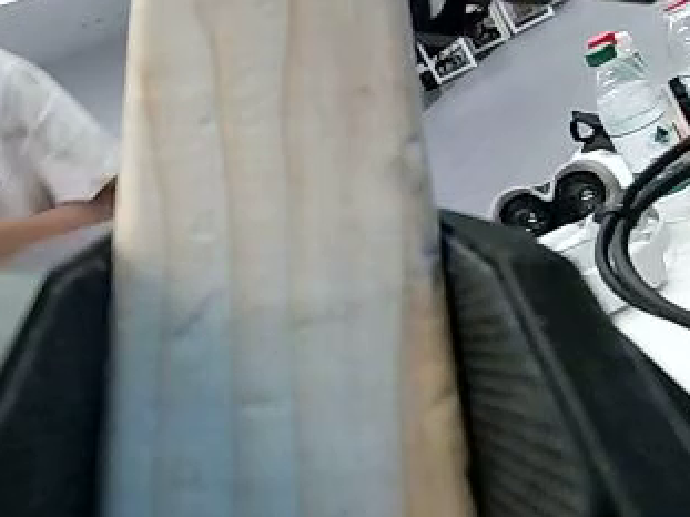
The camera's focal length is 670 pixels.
how far away is the slotted wooden leg @ (x=260, y=196) from the camera in this shot
[1] 5.9 inches
[2] 1.8 inches
[3] 3.2 inches
=> 3
At what distance from the camera does point (x=1, y=118) appear?
[1] 14.4 inches
[2] 31.1 inches
=> 2
What is the direct line distance between the slotted wooden leg @ (x=260, y=196) and point (x=342, y=402)?
[1] 0.5 inches
[2] 0.3 inches
[3] 1.0 inches
[4] 0.1 inches
=> 3
What distance is there between point (x=231, y=267) and point (x=1, y=118)?
[1] 58.0 inches
[2] 33.3 inches
=> 2
distance camera point (x=191, y=61)
[1] 1.1 inches
[2] 3.3 inches
[3] 1.9 inches
=> 2
what is distance between point (x=227, y=154) and point (x=191, y=61)
[1] 3.2 inches
[2] 1.8 inches
[3] 1.0 inches
[4] 0.5 inches
=> 4
